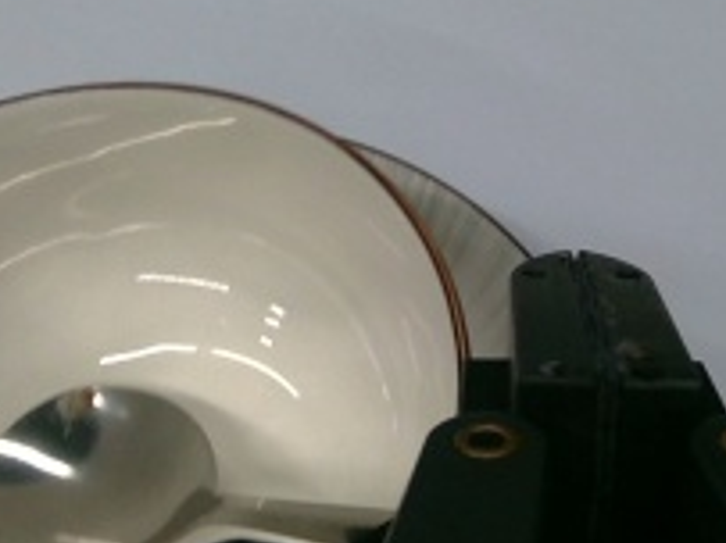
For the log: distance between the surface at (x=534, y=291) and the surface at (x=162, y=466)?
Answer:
I'd say 90 millimetres.
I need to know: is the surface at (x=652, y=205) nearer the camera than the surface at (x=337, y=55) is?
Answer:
Yep
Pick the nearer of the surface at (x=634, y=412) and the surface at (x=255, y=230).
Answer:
The surface at (x=634, y=412) is nearer.
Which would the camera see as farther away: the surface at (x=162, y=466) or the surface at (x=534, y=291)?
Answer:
The surface at (x=162, y=466) is the more distant one.
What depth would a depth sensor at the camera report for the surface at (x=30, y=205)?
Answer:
The surface at (x=30, y=205) sits about 151 millimetres away.
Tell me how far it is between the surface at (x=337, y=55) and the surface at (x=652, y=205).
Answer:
About 106 millimetres apart.
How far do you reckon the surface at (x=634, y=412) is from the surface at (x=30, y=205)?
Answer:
It's about 117 millimetres.
